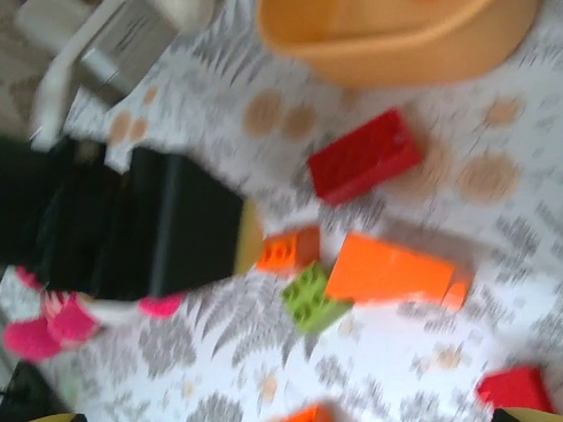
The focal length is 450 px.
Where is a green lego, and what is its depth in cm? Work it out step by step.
Pixel: (312, 309)
Endpoints: (295, 279), (330, 324)
Span in the image = sqrt((330 - 295)^2 + (324 - 279)^2) = 57 px
Physical span ≈ 3.5 cm
Depth = focal length * physical span / span in the image = 450 * 3.5 / 57 = 27.6 cm
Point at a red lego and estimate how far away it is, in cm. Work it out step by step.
Pixel: (378, 150)
Endpoints: (314, 186), (410, 133)
Span in the image = sqrt((410 - 314)^2 + (186 - 133)^2) = 110 px
Physical span ≈ 6.5 cm
Depth = focal length * physical span / span in the image = 450 * 6.5 / 110 = 26.6 cm
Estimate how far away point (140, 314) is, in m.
0.34
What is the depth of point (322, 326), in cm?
27.4
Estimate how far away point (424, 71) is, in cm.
24.3
